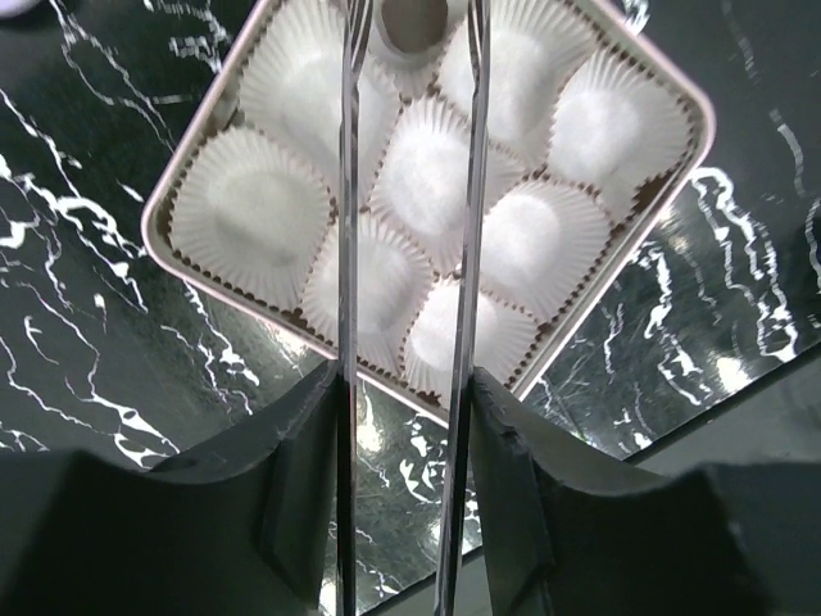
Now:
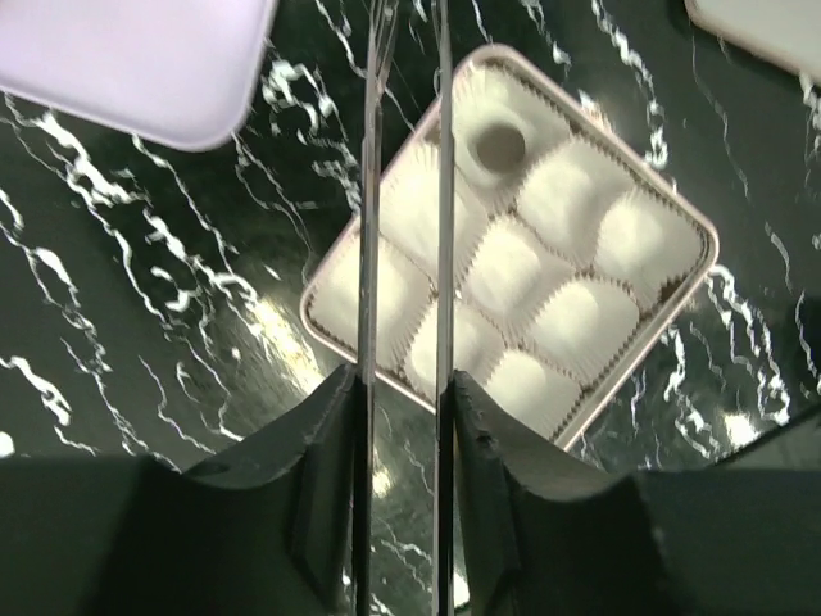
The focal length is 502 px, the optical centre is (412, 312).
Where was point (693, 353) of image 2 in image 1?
[680, 281]
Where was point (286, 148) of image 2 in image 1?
[127, 18]
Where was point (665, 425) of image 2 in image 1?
[646, 370]
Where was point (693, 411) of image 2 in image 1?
[680, 352]
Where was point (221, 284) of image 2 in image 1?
[66, 211]
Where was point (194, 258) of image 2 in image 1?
[25, 178]
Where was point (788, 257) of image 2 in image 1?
[801, 155]
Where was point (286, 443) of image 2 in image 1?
on the gripper
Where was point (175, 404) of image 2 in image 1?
[29, 369]
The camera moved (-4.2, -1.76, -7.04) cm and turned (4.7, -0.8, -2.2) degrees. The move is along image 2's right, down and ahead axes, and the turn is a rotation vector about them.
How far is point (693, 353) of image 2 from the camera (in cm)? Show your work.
In image 1: (680, 281)
Lens distortion: small
Corrected for the turn = (680, 281) rotated by (-4.7, 0.8, 2.2) degrees = (689, 333)
Disparity in y = 333 - 353 = -20 px
Pixels from centre = 333 - 312 = 21 px
Depth = (focal length * move down - pixels from centre * move ahead) / disparity = (502 * (-1.76) - 21 * (-7.04)) / (-20) = (-883.52 - (-147.84)) / (-20) = -735.68 / (-20) = 36.8 cm
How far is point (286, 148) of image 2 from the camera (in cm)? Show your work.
In image 1: (127, 18)
Lens distortion: small
Corrected for the turn = (127, 18) rotated by (-4.7, 0.8, 2.2) degrees = (158, 63)
Disparity in x = 158 - 286 = -128 px
Pixels from centre = 158 - 412 = -254 px
Depth = (focal length * move right - pixels from centre * move ahead) / disparity = (502 * (-4.2) - (-254) * (-7.04)) / (-128) = (-2108.4 - 1788.16) / (-128) = -3896.56 / (-128) = 30.4 cm
